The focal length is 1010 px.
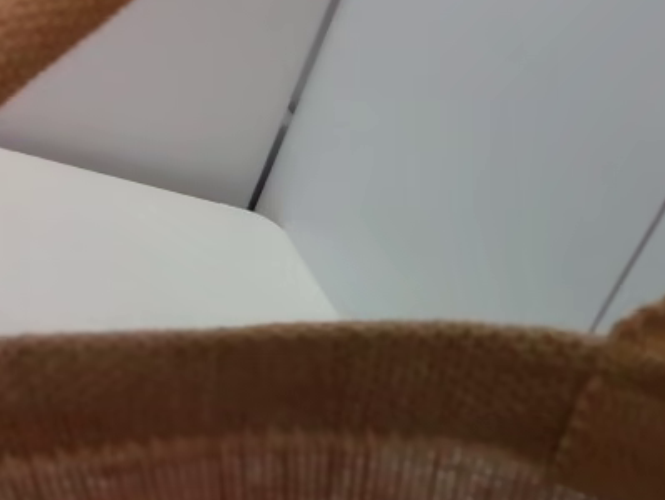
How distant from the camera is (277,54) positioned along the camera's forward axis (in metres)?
0.755

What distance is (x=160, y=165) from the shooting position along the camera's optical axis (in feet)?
2.516

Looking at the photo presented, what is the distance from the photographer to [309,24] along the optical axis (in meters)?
0.753

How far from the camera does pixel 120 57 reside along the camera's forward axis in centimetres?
71.8

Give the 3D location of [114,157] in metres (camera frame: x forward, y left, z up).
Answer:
(0.752, 0.161, 0.068)

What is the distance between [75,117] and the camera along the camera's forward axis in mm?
727

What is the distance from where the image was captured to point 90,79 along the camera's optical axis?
719 mm

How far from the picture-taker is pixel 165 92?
741mm

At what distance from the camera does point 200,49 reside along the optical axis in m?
0.734

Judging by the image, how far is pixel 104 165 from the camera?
2.467ft
